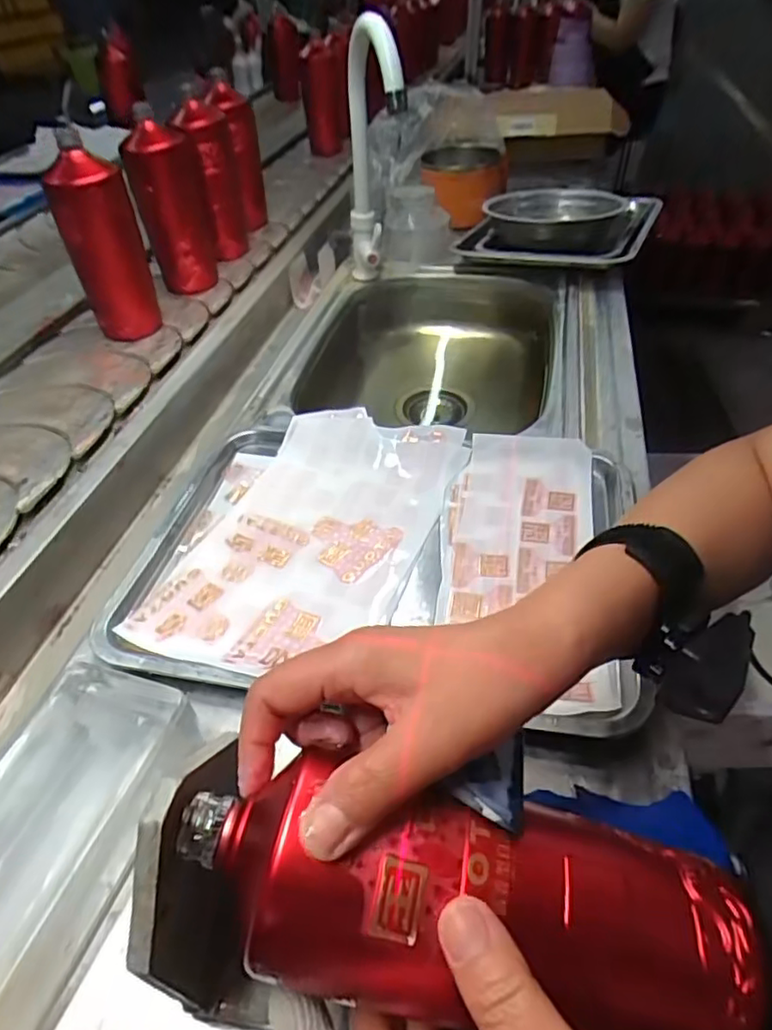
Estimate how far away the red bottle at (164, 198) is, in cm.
81.4
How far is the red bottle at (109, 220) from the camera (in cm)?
71.6
